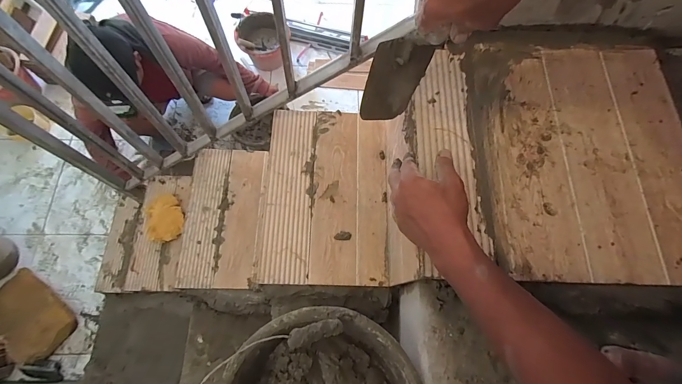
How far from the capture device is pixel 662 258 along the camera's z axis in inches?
16.99

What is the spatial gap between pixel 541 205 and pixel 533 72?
23.1cm

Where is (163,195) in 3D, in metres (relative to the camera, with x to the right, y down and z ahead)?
(-0.624, 0.013, 1.121)

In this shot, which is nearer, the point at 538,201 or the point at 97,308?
the point at 538,201

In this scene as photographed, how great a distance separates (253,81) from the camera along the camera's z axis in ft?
4.831

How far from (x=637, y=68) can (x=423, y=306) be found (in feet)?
1.762

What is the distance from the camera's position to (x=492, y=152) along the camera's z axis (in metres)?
0.472

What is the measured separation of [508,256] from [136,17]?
2.148ft

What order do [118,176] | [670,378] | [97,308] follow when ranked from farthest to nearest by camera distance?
1. [97,308]
2. [118,176]
3. [670,378]

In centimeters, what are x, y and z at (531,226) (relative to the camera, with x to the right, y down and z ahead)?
(26.2, 4.8, 43.8)

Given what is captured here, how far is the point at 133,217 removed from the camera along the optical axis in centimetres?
135.6

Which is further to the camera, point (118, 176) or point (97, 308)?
point (97, 308)

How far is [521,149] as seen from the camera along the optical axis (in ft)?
1.565

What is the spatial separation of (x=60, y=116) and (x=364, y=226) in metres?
0.778

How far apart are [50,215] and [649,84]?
7.209 ft

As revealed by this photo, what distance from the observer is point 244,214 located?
0.908m

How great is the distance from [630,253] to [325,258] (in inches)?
18.93

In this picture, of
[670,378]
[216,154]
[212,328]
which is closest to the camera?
[670,378]

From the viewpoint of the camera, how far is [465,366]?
41.0 cm

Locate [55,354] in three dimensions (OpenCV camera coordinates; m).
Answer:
(-1.198, 0.683, 1.337)

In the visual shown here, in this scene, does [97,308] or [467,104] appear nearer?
[467,104]

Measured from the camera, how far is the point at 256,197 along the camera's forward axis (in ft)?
3.047

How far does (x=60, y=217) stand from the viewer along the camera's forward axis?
60.89 inches
